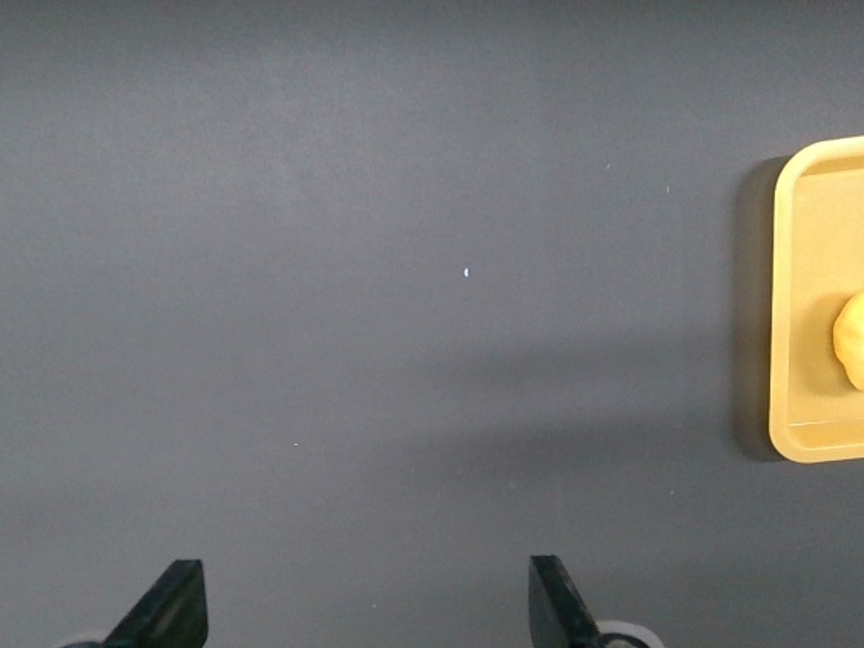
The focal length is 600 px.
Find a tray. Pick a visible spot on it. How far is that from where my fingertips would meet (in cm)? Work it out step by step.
Where the fingertips would meet: at (369, 600), depth ~ 16.4 cm
Tray: at (834, 200), depth ~ 48.2 cm
Forward = object depth - fingertip depth = 48.2 - 16.4 = 31.8 cm
Right of the fingertips ~ 36.0 cm
Down from the fingertips ~ -20.5 cm
Distance = sqrt(forward**2 + right**2 + down**2) = sqrt(31.8**2 + 36.0**2 + (-20.5)**2) = 52.2 cm
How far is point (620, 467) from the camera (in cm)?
54.5
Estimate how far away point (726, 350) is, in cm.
51.7
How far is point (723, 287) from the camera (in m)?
0.504
